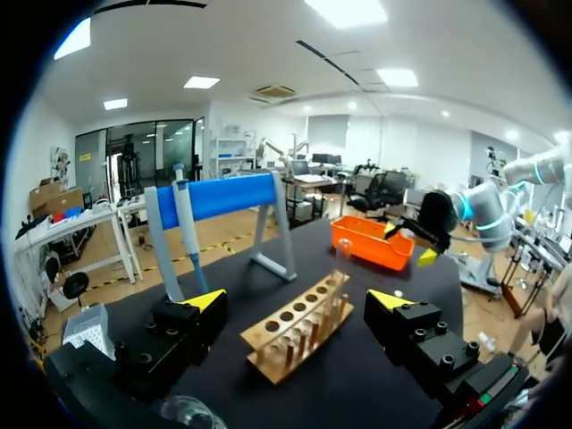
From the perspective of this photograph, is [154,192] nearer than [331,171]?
Yes

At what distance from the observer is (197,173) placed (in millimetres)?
5158

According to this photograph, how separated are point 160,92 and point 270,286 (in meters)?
4.533

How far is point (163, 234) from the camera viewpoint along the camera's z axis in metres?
0.246

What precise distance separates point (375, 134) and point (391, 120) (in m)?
0.684

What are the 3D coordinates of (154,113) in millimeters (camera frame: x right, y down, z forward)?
(-3967, -3088, 3532)

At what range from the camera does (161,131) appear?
3.968m

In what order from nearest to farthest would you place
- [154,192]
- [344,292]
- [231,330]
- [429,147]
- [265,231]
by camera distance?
[154,192], [231,330], [344,292], [265,231], [429,147]

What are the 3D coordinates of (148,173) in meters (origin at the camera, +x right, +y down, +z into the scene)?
(-4.174, -1.426, 4.077)

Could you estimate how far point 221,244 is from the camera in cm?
223.4

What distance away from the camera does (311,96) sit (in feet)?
12.421

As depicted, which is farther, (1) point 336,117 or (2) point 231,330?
(1) point 336,117

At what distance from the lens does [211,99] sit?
3707 mm

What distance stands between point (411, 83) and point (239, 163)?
442.9cm

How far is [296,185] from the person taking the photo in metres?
2.137

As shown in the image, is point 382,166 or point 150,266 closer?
point 150,266

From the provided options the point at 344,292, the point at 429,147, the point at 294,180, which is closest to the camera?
the point at 344,292

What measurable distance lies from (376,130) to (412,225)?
545.9cm

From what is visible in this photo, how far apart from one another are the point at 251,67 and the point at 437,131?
4513mm

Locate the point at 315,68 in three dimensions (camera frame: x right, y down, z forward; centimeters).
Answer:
(33.2, -254.5, 232.3)

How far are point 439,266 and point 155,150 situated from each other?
6.135 meters

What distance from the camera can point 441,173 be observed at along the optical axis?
3685 mm

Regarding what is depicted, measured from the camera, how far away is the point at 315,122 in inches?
230.68
